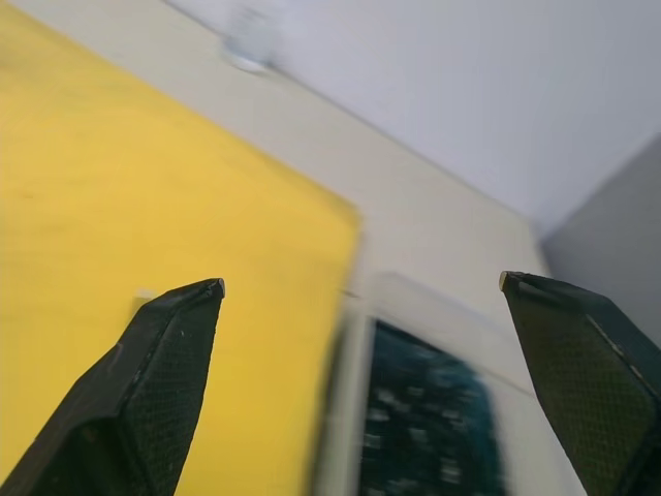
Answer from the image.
measured depth of the point at x=140, y=352 - 6.6 centimetres
measured depth of the point at x=178, y=431 - 7.5 centimetres
distance from camera to the point at x=142, y=367 - 6.3 centimetres
the point at x=546, y=313 distance from viewpoint - 8.2 centimetres
the point at x=571, y=339 distance from lens - 7.5 centimetres
measured distance the point at x=565, y=419 to the point at x=546, y=313 - 2.0 centimetres
the point at x=565, y=419 z-depth - 7.7 centimetres
